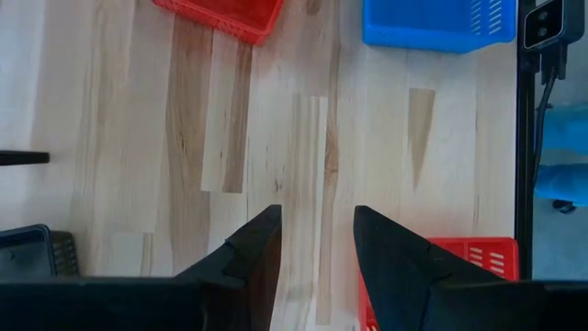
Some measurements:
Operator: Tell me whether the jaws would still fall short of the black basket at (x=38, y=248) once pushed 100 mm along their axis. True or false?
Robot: True
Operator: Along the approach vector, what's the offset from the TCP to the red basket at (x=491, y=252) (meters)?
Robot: Approximately 0.161 m
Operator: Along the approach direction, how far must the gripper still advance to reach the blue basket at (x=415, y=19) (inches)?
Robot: Approximately 11.6 in
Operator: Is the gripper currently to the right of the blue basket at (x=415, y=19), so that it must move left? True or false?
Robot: False
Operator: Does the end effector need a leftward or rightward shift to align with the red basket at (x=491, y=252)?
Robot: Right
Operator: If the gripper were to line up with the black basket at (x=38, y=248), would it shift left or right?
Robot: Left
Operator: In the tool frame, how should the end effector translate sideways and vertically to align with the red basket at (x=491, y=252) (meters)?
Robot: 0.190 m to the right / 0.130 m down
